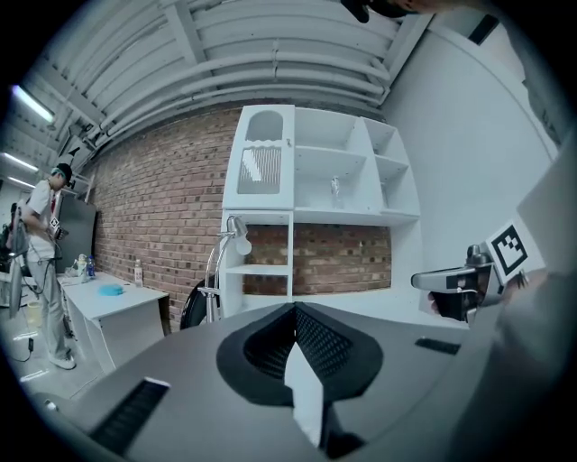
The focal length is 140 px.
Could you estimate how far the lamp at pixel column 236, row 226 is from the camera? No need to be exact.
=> Somewhere near 365 mm.
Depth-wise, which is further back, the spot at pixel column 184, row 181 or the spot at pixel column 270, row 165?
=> Looks like the spot at pixel column 184, row 181.
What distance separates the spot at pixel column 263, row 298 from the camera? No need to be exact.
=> Close to 709 mm.
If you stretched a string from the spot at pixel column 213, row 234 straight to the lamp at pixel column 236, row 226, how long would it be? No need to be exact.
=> roughly 564 mm
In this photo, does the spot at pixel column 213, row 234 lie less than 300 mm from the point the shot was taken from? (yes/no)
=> No
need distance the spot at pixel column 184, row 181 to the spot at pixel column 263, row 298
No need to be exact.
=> Just about 1010 mm.
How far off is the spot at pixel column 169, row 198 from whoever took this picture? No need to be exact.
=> Roughly 829 mm from the viewpoint.
